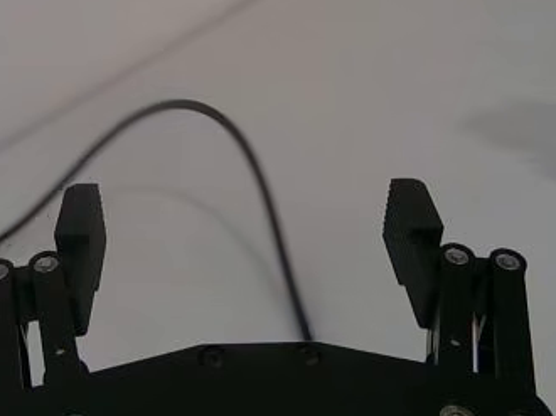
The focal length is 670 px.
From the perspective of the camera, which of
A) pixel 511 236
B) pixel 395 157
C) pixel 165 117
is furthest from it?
pixel 165 117

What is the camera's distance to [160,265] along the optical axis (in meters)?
0.338

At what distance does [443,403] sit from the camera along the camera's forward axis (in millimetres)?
109

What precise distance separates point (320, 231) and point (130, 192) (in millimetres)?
126

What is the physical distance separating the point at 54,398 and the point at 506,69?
1.215 ft

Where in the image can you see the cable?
(258, 177)

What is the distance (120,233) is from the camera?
1.196 ft

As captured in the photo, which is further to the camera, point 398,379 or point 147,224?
point 147,224

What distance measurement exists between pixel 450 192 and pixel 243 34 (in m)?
0.246

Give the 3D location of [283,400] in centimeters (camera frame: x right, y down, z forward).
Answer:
(0.1, 3.0, 10.8)

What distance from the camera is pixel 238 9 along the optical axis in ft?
1.788

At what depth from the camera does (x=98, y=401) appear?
4.18 inches

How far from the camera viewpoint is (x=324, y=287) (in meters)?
0.304

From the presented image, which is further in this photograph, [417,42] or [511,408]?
[417,42]

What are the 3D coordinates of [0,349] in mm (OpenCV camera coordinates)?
(-56, 28, 132)

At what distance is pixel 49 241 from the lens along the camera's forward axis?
0.375 metres

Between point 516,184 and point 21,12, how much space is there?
0.316 m

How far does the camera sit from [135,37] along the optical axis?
0.486 metres
